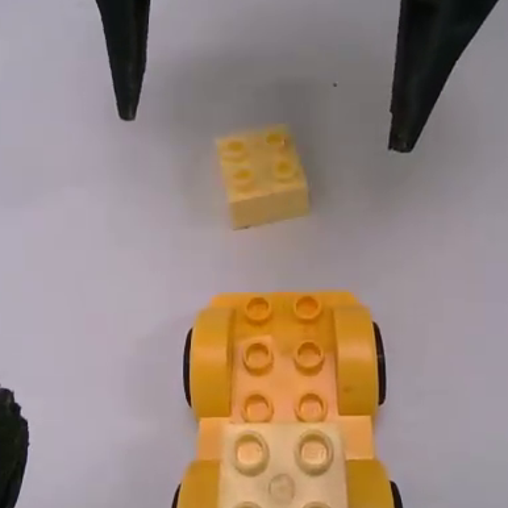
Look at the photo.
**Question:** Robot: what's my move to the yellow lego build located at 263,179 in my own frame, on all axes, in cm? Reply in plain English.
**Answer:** That's 0.1 centimetres left, 0.2 centimetres up and 12.4 centimetres forward.

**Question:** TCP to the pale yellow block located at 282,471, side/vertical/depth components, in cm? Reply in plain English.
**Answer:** To get to the pale yellow block located at 282,471: 0.4 centimetres right, 3.5 centimetres down and 1.7 centimetres forward.

